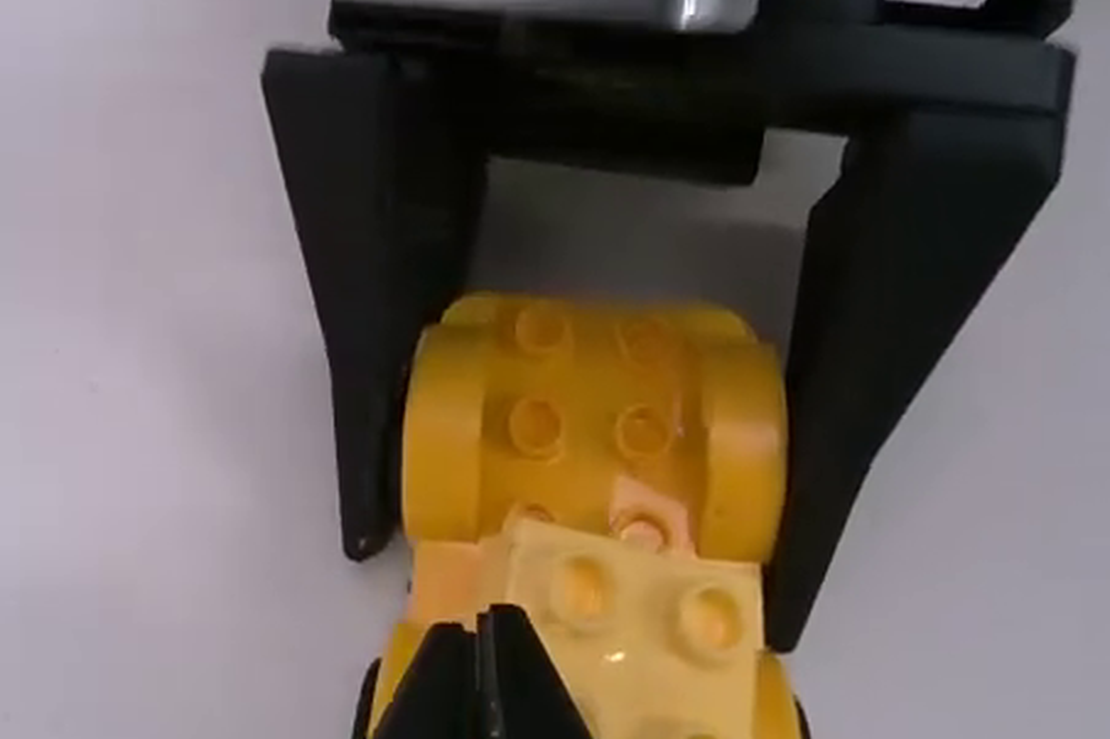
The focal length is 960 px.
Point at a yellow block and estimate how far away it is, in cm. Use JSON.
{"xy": [585, 418], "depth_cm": 14.3}
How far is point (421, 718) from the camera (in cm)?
7.0
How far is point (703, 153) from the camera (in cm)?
16.8
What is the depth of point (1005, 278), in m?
0.184
